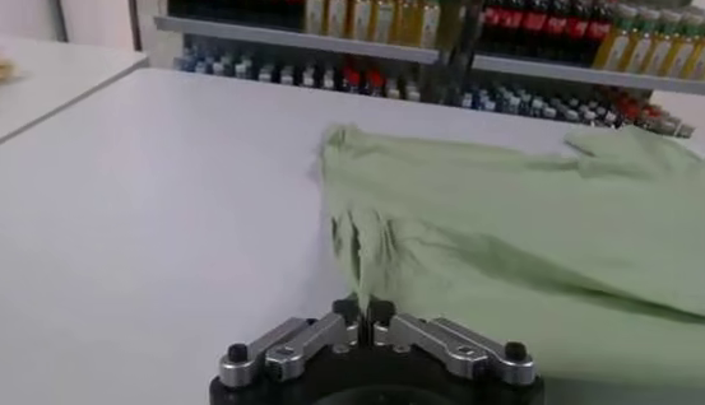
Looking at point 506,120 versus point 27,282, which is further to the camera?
point 506,120

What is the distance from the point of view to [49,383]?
184 mm

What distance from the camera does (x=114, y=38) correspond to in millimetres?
2030

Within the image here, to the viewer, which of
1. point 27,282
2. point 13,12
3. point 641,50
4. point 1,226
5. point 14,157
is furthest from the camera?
point 13,12

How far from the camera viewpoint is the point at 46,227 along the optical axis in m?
0.270

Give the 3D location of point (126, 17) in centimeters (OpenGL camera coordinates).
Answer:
(-109.5, 89.7, -198.6)

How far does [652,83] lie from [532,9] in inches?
19.06

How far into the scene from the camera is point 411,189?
14.94 inches

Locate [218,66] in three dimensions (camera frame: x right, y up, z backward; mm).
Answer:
(-439, 443, -1359)

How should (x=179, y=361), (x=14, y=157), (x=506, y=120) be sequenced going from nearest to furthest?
(x=179, y=361)
(x=14, y=157)
(x=506, y=120)

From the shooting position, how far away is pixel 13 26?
1.850 m

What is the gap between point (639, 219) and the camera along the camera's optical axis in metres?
0.393

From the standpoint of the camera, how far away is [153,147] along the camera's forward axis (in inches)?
15.18

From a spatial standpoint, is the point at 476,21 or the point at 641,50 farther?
the point at 641,50

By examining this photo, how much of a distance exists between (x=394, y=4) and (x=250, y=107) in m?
1.003

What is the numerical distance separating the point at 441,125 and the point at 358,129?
0.126 meters

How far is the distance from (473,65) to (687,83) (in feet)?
2.371

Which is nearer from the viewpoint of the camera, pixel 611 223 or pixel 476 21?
pixel 611 223

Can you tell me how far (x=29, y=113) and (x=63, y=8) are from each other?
203.3cm

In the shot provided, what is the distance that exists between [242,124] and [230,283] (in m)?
0.252

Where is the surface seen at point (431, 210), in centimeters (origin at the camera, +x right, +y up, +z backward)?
(6.5, -0.7, -35.1)

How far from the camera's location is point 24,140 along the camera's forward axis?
0.362 m

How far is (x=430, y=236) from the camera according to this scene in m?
0.291
